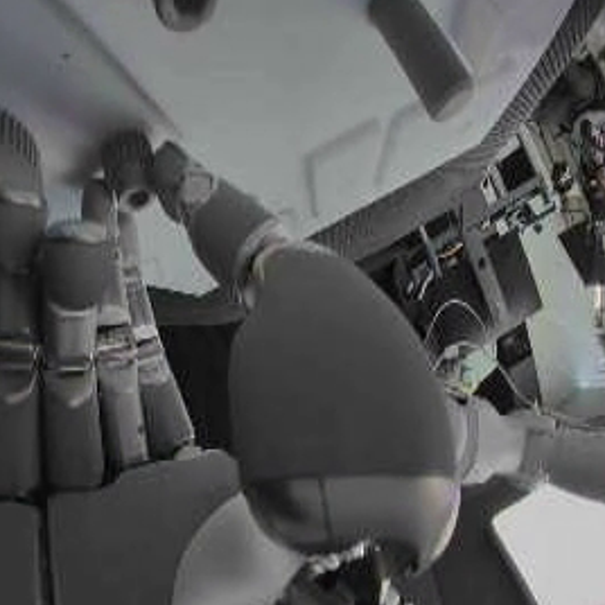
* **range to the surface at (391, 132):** 20.0cm.
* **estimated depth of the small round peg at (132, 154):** 9.4cm.
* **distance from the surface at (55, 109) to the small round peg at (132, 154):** 3.2cm.
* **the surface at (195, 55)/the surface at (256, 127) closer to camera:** The surface at (195, 55).
